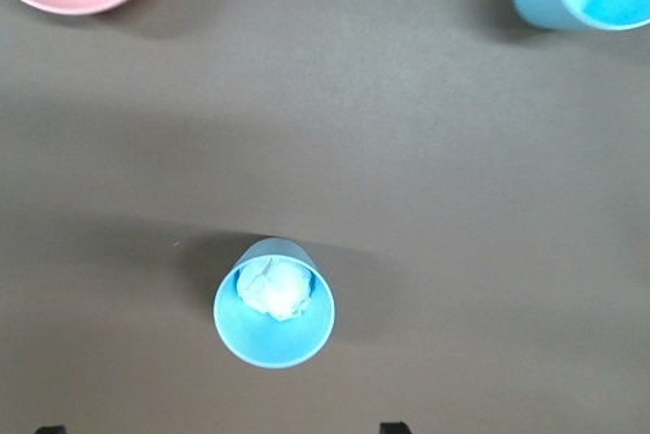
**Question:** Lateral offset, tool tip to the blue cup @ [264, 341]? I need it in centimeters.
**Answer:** 1.6 centimeters right

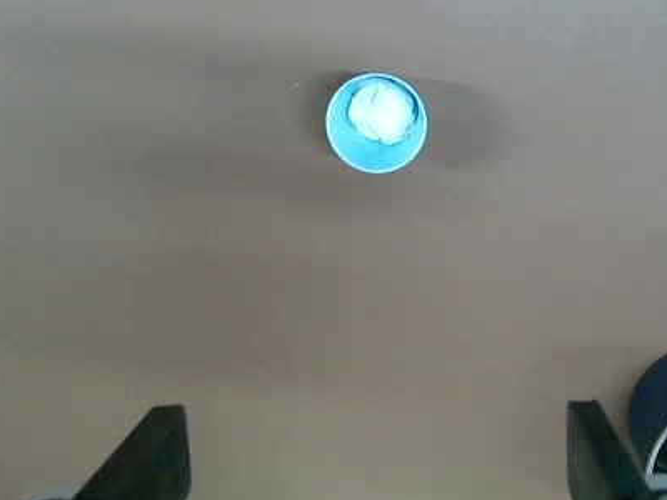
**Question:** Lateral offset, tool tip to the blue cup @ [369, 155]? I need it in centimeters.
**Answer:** 2.9 centimeters left

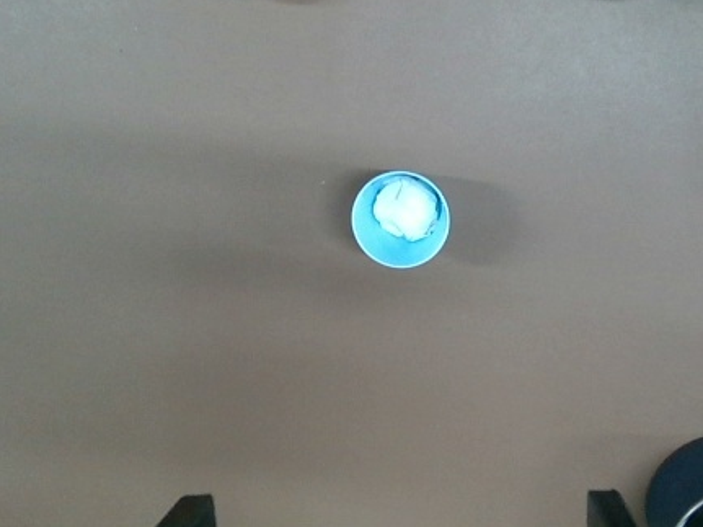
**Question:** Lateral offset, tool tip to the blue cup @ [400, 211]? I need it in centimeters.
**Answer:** 2.4 centimeters left

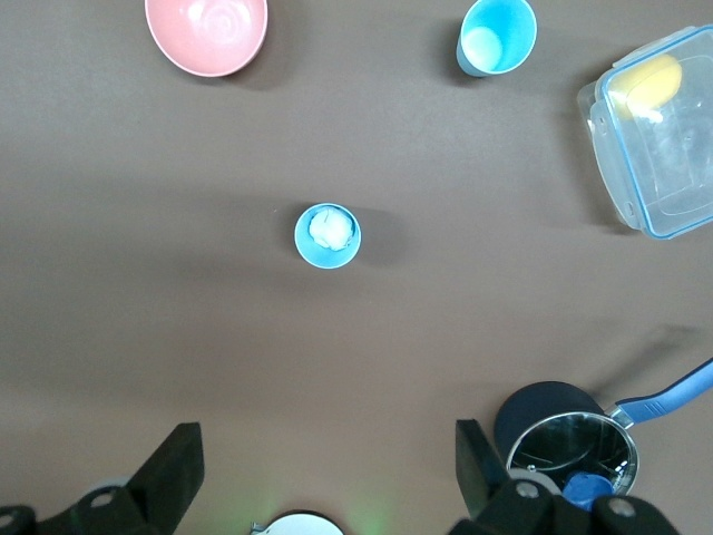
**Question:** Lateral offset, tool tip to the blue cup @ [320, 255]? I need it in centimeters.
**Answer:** 3.4 centimeters left

